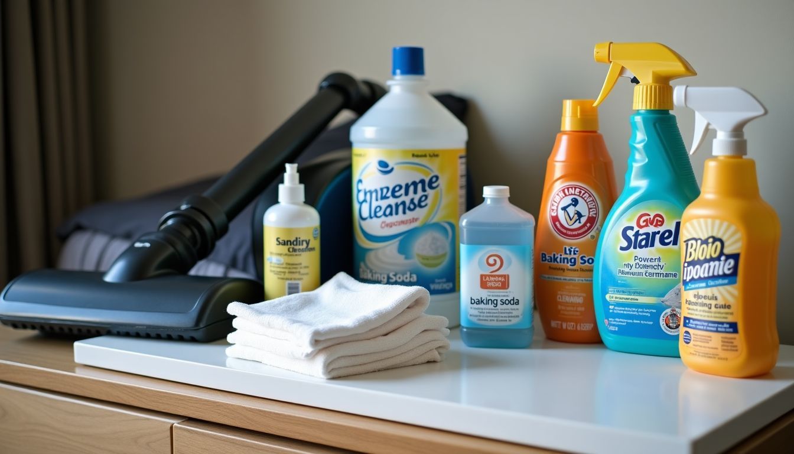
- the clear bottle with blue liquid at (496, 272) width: 2.5in
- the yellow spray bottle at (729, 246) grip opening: 3.2in
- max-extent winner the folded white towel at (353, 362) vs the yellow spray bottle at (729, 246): the yellow spray bottle
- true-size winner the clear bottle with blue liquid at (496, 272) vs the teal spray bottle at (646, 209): the teal spray bottle
